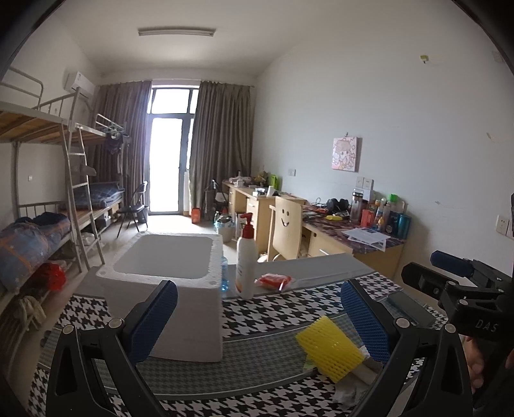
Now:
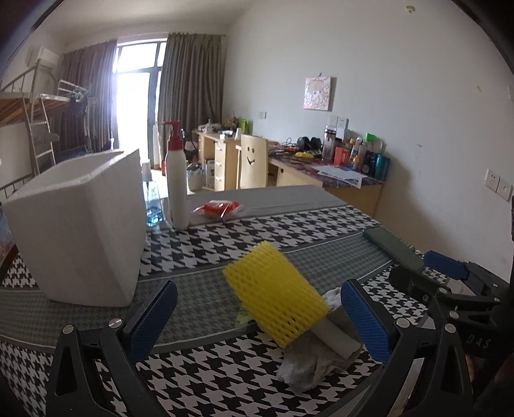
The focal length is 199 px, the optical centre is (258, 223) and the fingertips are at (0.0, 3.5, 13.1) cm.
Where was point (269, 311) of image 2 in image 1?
[328, 361]
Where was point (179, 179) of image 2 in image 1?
[250, 261]
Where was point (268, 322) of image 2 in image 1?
[327, 368]
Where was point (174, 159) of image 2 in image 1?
[247, 246]
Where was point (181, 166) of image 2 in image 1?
[252, 251]
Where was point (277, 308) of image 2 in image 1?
[333, 359]
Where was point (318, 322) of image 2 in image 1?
[357, 366]
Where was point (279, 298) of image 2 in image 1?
[334, 353]
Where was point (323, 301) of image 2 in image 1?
[361, 352]
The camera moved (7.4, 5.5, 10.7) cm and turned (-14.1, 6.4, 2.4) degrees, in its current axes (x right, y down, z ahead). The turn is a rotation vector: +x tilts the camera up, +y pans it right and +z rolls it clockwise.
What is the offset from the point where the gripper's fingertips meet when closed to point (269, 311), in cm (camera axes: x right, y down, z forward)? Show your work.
In image 1: (328, 361)
Lens distortion: too large to triangulate
Depth ≈ 18.2 cm
Right of the camera ≈ 1.0 cm
Down from the camera ≈ 8.7 cm
Offset = (right, down, depth) - fingertips = (1.0, 8.7, 18.2) - (0.0, 3.5, 13.1) = (1.0, 5.2, 5.1) cm
Between the fingers? no
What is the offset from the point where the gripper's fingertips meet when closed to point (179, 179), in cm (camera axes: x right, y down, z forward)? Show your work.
In image 1: (250, 261)
Lens distortion: too large to triangulate
Depth ≈ 31.2 cm
Right of the camera ≈ -13.4 cm
Down from the camera ≈ -7.4 cm
Offset = (right, down, depth) - fingertips = (-13.4, -7.4, 31.2) - (0.0, 3.5, 13.1) = (-13.4, -10.9, 18.1) cm
Between the fingers? no
